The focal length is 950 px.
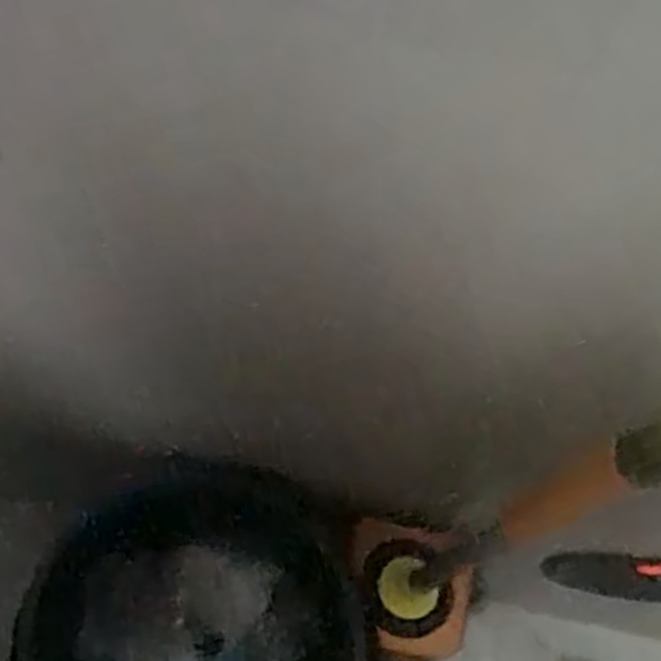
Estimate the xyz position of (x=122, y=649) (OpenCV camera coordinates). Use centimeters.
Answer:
(-17.6, 27.2, 77.5)

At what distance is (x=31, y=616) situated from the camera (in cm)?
75.8

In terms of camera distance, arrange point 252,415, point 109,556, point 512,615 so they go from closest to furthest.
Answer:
point 252,415, point 109,556, point 512,615

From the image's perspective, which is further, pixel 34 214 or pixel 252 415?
pixel 252 415

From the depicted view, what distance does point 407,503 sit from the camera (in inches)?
29.27

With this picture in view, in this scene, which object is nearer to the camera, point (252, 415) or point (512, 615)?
point (252, 415)

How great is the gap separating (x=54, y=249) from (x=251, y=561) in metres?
0.360

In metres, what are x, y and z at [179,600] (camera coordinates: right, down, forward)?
(-0.129, 0.231, 0.787)

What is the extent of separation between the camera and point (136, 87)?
1.393 feet

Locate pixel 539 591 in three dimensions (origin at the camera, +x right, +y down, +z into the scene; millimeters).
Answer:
(212, 269, 995)

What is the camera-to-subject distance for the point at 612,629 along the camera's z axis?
3.291ft

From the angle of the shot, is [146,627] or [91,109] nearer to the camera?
[91,109]

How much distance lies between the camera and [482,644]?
3.248 feet

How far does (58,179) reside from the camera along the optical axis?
492 millimetres

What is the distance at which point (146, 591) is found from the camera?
2.559 feet

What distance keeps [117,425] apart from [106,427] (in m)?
0.010

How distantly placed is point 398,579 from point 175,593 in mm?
193

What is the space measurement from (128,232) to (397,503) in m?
0.338

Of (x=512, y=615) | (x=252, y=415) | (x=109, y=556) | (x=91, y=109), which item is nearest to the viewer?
(x=91, y=109)

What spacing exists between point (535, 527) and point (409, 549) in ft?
0.317

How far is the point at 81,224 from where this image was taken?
20.59 inches

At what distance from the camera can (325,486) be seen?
752 millimetres

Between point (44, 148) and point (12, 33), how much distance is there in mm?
84
